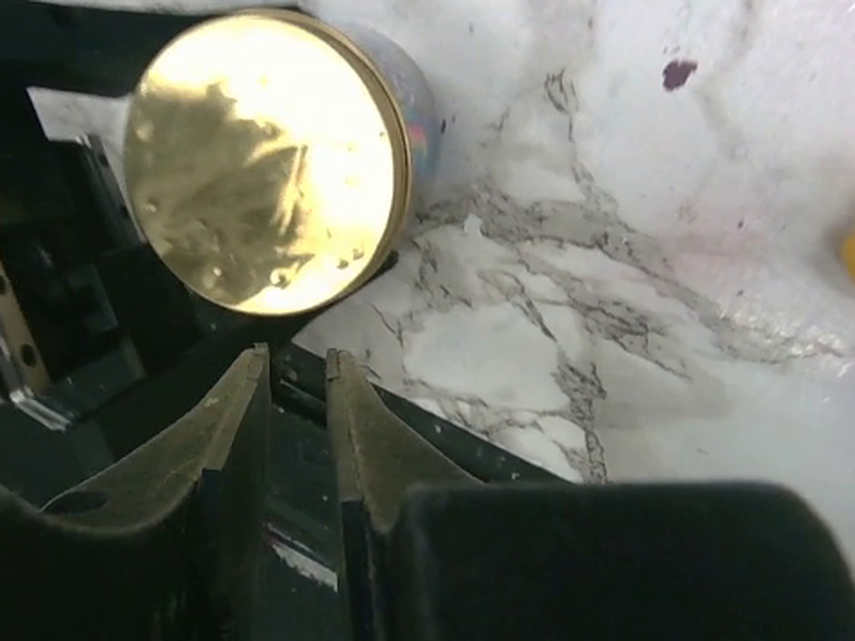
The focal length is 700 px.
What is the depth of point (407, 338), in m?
0.260
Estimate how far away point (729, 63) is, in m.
0.199
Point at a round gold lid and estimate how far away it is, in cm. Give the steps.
Location: (266, 181)
Opposite edges: (139, 85), (384, 249)
Size in the image = √((384 − 139)² + (249 − 85)²) = 295 px
Actual size ≈ 8.2 cm
Depth = focal length × actual size / size in the image = 700 × 8.2 / 295 = 19.5 cm
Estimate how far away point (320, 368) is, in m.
0.279
